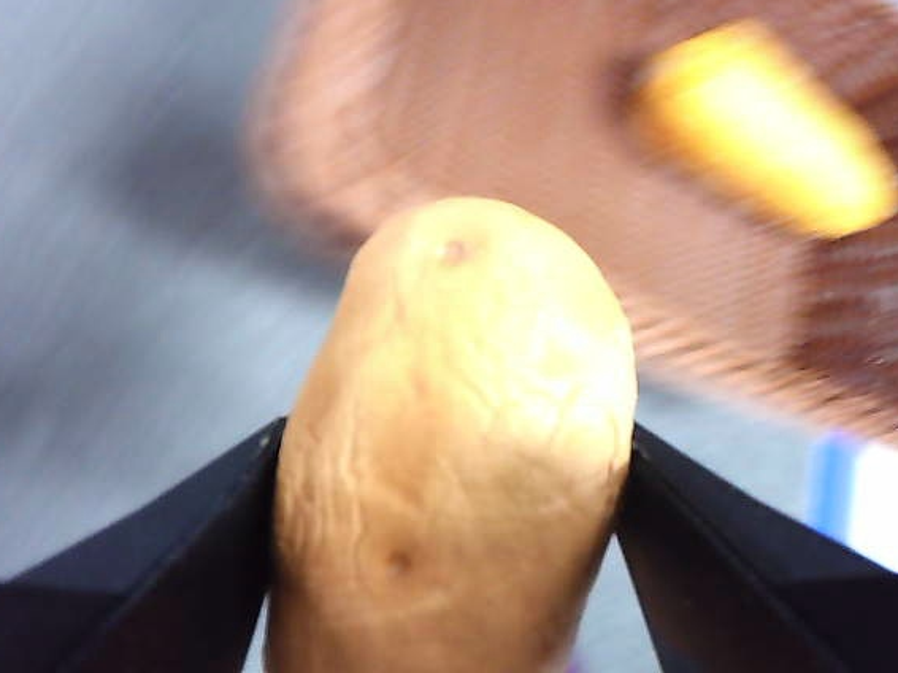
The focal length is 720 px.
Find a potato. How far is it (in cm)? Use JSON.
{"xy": [452, 443], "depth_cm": 9.2}
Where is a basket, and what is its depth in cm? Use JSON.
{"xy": [595, 181], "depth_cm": 31.6}
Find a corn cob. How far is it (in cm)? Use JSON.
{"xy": [762, 126], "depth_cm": 31.5}
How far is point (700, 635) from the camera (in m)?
0.094
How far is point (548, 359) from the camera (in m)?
0.096
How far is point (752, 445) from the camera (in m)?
0.377
